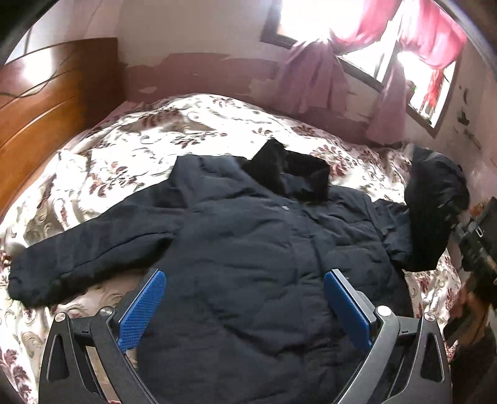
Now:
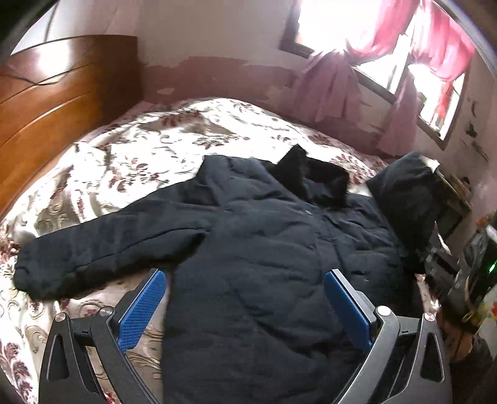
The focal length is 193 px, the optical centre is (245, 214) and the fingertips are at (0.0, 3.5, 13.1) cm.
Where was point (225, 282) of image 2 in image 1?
[190, 286]
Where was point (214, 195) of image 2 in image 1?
[183, 197]
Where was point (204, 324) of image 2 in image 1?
[171, 328]
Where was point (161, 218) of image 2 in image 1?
[132, 223]
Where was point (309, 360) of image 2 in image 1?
[279, 362]
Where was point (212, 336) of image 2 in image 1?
[179, 339]
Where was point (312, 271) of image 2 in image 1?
[285, 270]
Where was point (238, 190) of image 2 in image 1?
[209, 190]
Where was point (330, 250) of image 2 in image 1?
[307, 247]
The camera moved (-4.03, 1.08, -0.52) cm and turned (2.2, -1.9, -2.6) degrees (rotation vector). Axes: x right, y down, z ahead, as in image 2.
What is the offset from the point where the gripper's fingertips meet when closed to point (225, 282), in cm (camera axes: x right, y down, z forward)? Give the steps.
In image 1: (190, 286)
Lens distortion: too large to triangulate
Depth ≈ 22.8 cm
Right of the camera ≈ -2.5 cm
Down from the camera ≈ 8.4 cm
From the fingertips = (right, down, depth) − fingertips = (-2.5, 8.4, 22.8) − (0.0, 3.5, 13.1) = (-2.5, 4.9, 9.7) cm
Between the fingers? no
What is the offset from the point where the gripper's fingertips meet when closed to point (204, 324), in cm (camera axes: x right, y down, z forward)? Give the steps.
In image 1: (171, 328)
Lens distortion: too large to triangulate
Depth ≈ 18.7 cm
Right of the camera ≈ -4.5 cm
Down from the camera ≈ 12.3 cm
From the fingertips = (right, down, depth) − fingertips = (-4.5, 12.3, 18.7) − (0.0, 3.5, 13.1) = (-4.5, 8.8, 5.6) cm
Between the fingers? no
